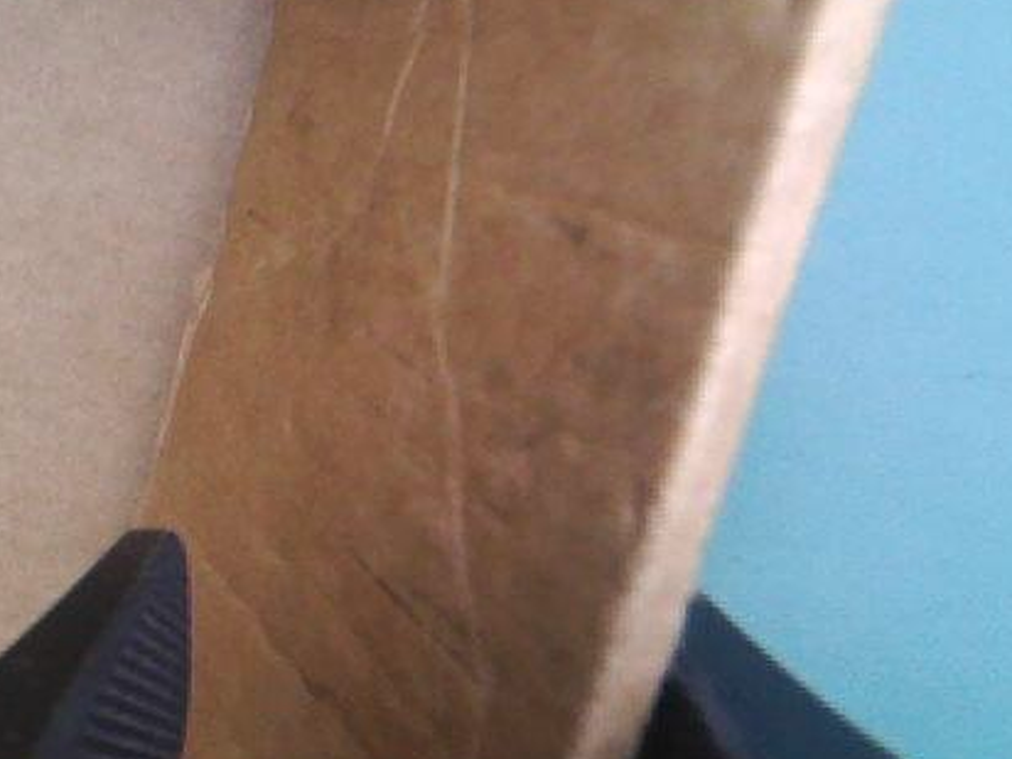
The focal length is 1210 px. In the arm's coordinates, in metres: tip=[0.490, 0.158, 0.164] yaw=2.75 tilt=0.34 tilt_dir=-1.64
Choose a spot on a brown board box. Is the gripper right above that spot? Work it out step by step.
Brown board box: pixel (87, 168)
Where the gripper would land: (384, 620)
Offset right in the image: about -0.054 m
Offset up in the image: about 0.049 m
Image right, in the arm's axes = (cos(yaw), sin(yaw)) = (cos(2.75), sin(2.75)) = (-0.924, 0.382)
Image up, in the arm's axes = (-sin(yaw), cos(yaw)) = (-0.382, -0.924)
Move = offset right * image right + offset up * image up = -0.054 * (-0.924, 0.382) + 0.049 * (-0.382, -0.924) = (0.031, -0.066) m
New position = tip + move = (0.490, 0.158) + (0.031, -0.066) = (0.521, 0.092) m
Distance to move = sqrt(0.031^2 + (-0.066)^2) = 0.073 m
Lined up (within 0.02 m)? 0.073 >= 0.02, so no
